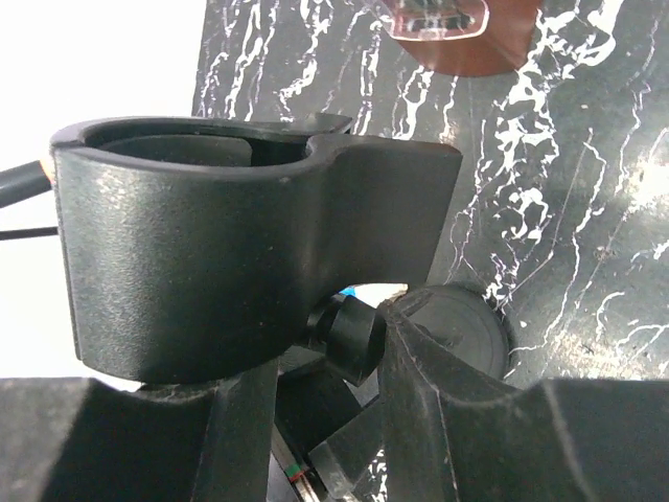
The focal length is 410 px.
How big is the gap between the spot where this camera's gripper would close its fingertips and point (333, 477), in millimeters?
75

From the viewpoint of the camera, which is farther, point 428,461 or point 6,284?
point 6,284

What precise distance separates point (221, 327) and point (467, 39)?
0.291 meters

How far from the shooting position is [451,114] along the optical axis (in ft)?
1.185

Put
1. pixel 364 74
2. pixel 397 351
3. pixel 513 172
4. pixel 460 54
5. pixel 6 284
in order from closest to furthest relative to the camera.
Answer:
1. pixel 397 351
2. pixel 460 54
3. pixel 513 172
4. pixel 364 74
5. pixel 6 284

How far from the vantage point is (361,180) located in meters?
0.097

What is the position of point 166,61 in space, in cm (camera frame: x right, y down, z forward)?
(-26.1, -30.1, 63.1)

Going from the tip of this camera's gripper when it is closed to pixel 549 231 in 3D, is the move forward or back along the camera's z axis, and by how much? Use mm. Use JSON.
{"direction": "forward", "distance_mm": 167}

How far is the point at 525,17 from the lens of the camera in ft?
0.983

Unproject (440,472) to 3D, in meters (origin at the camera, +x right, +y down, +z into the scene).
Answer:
(0.016, 0.033, 0.062)

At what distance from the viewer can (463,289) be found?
1.197ft

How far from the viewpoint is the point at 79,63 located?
55.6cm

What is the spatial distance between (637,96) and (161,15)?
0.618 meters

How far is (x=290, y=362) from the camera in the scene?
0.189 metres

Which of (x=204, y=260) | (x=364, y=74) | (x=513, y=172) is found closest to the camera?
(x=204, y=260)

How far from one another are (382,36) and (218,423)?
1.379 feet

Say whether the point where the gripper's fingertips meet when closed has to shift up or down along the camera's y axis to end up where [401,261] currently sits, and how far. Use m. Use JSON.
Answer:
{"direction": "up", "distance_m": 0.018}

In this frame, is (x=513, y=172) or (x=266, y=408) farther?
(x=513, y=172)

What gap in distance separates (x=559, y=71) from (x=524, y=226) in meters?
0.118

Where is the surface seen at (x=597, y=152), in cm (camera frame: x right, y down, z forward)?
(18.8, -7.4, 29.1)

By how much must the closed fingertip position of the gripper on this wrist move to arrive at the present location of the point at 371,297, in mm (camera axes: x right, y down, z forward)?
(37, 22, 253)

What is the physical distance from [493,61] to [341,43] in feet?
0.609

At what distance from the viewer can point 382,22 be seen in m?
0.399

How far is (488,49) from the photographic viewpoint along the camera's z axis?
294mm

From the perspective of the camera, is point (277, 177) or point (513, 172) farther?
point (513, 172)

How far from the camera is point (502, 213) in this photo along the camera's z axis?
34.0 cm

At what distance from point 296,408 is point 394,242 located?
112 mm
